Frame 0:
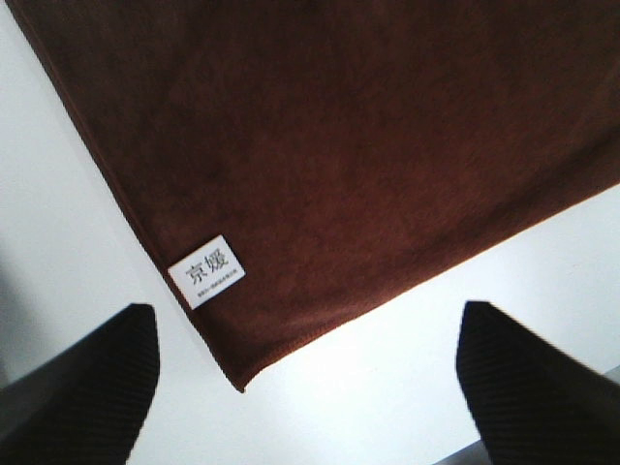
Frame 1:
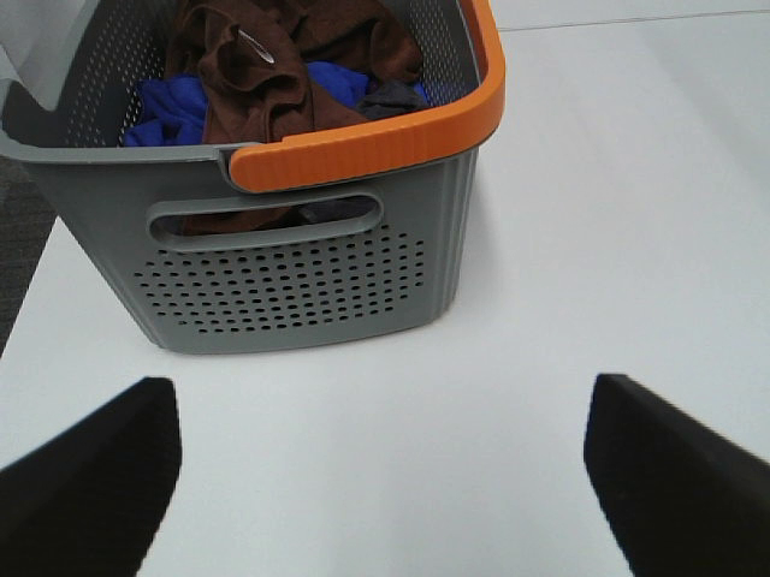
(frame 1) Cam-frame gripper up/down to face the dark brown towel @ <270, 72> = up
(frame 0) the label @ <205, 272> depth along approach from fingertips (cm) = 13.9
